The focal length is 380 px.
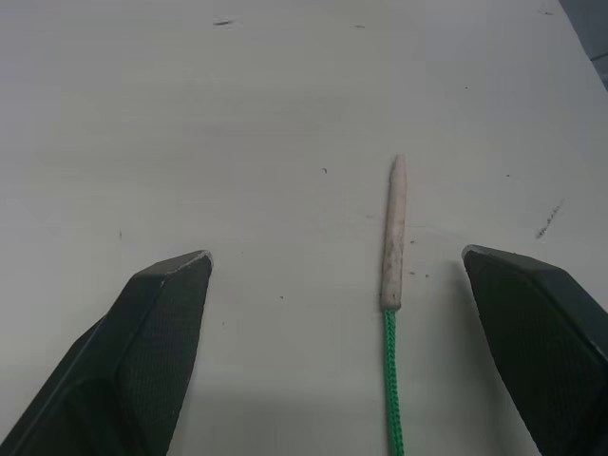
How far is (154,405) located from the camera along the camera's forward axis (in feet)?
0.214

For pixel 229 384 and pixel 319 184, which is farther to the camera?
pixel 319 184

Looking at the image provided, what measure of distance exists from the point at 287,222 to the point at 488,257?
0.055 meters

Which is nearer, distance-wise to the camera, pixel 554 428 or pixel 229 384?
pixel 554 428

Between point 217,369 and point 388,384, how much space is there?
4.2 centimetres

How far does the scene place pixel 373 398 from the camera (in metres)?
0.088

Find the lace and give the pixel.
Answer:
[390,313]

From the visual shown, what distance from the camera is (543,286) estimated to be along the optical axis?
0.224 ft

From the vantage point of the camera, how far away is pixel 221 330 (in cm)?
9.6

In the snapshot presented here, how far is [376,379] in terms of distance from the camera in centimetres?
9.0

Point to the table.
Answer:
[285,95]

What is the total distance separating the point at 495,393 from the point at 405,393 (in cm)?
2.2

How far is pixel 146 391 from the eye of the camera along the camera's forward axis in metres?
0.062

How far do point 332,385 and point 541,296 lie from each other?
0.050 m

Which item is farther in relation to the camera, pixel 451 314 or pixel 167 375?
pixel 451 314

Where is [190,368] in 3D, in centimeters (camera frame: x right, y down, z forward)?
(-2.5, 3.1, 8.0)

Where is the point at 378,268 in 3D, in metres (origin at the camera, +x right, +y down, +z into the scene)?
(0.021, 0.012, 0.105)

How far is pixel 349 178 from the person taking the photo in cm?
11.8

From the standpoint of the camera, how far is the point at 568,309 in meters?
0.063
